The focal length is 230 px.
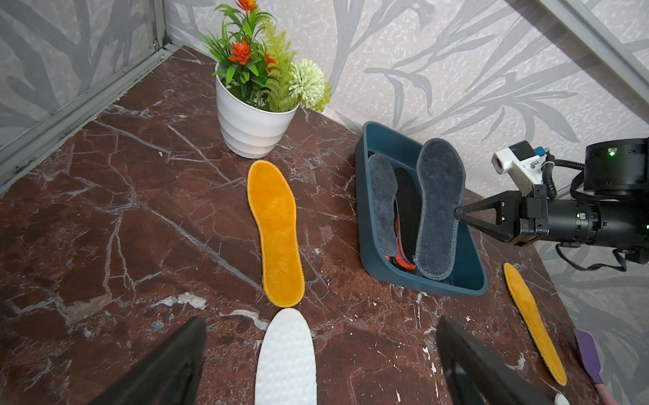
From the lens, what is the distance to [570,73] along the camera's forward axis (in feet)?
1.662

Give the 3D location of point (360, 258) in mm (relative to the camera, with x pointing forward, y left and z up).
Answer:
(394, -64, -93)

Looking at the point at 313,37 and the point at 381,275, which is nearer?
the point at 381,275

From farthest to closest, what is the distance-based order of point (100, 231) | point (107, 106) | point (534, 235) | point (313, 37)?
point (313, 37), point (107, 106), point (534, 235), point (100, 231)

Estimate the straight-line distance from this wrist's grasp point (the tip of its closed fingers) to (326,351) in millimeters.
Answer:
248

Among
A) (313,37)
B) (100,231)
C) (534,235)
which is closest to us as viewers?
(100,231)

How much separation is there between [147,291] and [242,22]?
0.326 metres

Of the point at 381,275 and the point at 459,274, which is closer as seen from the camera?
the point at 381,275

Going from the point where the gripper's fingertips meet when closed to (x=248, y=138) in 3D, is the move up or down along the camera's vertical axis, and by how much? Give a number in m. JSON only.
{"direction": "up", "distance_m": 0.143}

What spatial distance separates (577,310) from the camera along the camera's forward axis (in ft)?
2.051

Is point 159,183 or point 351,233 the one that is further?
point 351,233

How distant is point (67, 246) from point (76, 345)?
0.098 m

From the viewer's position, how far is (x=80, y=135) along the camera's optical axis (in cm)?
30.7

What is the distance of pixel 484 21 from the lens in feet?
1.494

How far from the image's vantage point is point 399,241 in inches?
16.46

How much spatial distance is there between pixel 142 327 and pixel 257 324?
0.118 meters

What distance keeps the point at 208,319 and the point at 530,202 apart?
43.0 cm

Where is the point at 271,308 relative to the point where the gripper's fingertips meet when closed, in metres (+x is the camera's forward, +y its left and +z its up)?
(0.205, 0.068, -0.083)

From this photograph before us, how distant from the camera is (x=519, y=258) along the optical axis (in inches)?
25.50

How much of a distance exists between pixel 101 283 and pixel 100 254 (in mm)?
32

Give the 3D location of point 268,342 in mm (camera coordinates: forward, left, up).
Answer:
(276, 66, -161)

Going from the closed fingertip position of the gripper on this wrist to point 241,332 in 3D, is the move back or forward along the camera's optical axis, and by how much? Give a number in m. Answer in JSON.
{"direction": "forward", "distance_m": 0.177}

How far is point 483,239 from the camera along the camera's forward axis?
2.014 ft

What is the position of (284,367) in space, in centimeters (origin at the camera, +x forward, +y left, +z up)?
(26.9, 4.6, -18.5)

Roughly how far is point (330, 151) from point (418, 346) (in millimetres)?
390

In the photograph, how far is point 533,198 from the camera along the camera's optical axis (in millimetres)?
301

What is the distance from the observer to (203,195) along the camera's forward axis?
0.340 m
